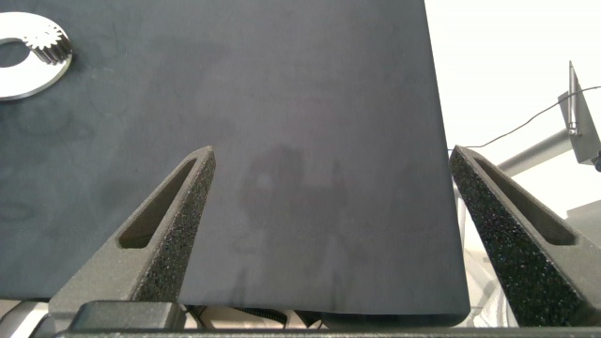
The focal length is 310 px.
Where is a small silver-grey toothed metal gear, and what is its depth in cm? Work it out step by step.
Location: (47, 42)
Edge pixels: (36, 54), (63, 32)
Size in pixels = sqrt((63 - 36)**2 + (54 - 32)**2) = 35 px
Physical size ~ 4.3 cm
Distance from the camera = focal length * physical size / size in pixels = 310 * 4.3 / 35 = 38.1 cm
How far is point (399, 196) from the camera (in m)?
0.40
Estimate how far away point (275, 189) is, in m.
0.38
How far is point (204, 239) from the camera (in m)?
0.35
